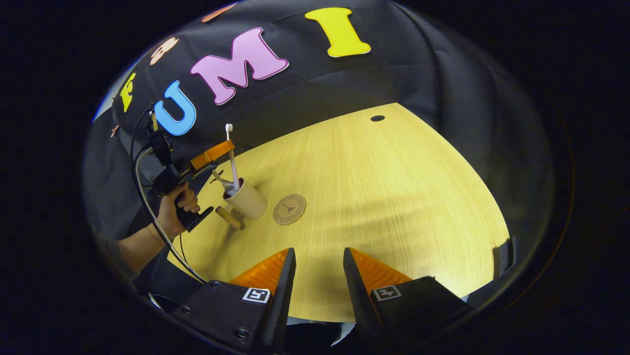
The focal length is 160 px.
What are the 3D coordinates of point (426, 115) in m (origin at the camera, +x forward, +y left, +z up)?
(0.558, -0.529, 0.360)

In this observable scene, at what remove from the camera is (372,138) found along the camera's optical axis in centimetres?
45.8

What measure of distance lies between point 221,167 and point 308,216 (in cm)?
76.9

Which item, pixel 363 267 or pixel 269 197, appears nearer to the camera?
pixel 363 267

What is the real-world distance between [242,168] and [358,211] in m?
0.60

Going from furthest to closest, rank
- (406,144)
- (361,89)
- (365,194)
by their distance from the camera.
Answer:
(361,89) → (406,144) → (365,194)

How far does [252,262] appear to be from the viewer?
298 mm

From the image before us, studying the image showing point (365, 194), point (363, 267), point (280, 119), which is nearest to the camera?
point (363, 267)

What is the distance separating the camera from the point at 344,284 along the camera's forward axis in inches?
7.90

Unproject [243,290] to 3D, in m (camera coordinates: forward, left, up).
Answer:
(0.065, 0.043, -0.072)

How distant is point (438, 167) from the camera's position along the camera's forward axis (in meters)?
0.28

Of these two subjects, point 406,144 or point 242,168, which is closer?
point 406,144

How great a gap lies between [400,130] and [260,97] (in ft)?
1.87

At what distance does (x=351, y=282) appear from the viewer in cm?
9.1

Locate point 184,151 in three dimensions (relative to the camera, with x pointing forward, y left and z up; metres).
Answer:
(0.647, 0.743, 0.198)

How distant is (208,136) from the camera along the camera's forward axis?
662mm

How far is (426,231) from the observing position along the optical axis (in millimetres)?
203

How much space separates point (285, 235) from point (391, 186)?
25.7cm

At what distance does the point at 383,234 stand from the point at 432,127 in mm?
693

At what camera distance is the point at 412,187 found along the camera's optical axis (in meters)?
0.28

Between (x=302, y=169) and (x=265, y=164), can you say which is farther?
(x=265, y=164)

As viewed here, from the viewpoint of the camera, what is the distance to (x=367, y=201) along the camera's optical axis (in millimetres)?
305

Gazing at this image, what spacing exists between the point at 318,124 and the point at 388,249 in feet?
2.16
